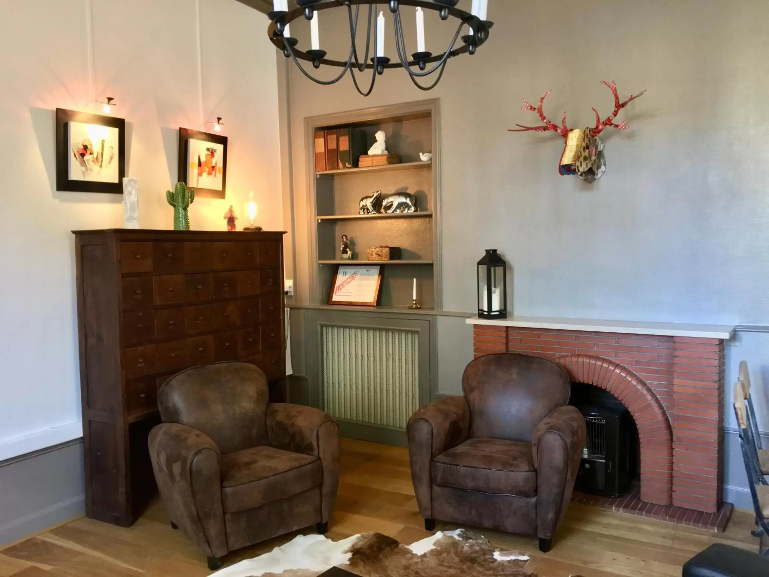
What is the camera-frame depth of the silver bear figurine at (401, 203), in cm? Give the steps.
Opposite edges: (381, 203), (416, 202)
Physical span across the line of sight ~ 25.9 cm
Span in pixels = sqrt((416 - 381)**2 + (203 - 202)**2) = 35 px
Focal length ~ 620 px
Distance from the camera = focal length * physical span / span in pixels = 620 * 25.9 / 35 = 458.8 cm
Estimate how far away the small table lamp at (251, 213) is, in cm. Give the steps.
Opposite edges: (252, 192), (252, 231)
Physical span across the line of sight ~ 28.4 cm
Span in pixels = 231 - 192 = 39 px
Distance from the camera = focal length * physical span / span in pixels = 620 * 28.4 / 39 = 451.5 cm
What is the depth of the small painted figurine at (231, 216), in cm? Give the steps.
Opposite edges: (229, 206), (235, 230)
Physical span across the line of sight ~ 18.0 cm
Span in pixels = sqrt((235 - 229)**2 + (230 - 206)**2) = 25 px
Distance from the camera = focal length * physical span / span in pixels = 620 * 18.0 / 25 = 446.4 cm
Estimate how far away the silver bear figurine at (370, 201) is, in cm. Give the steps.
Opposite edges: (375, 191), (375, 214)
Physical span across the line of sight ~ 17.5 cm
Span in pixels = 214 - 191 = 23 px
Distance from the camera = focal length * physical span / span in pixels = 620 * 17.5 / 23 = 471.7 cm
